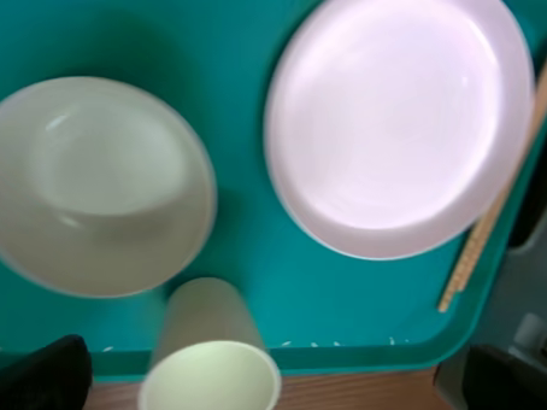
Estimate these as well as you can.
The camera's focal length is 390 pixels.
Input: Which way should the camera turn, left or right, for the pale plate seen at column 401, row 92 to still be visible after whatever is at the centre of the current view has left the frame?
Output: Right.
Input: If the pale plate seen at column 401, row 92 were shoved to the left across the picture, would it head toward the edge or the middle?
Output: The middle.
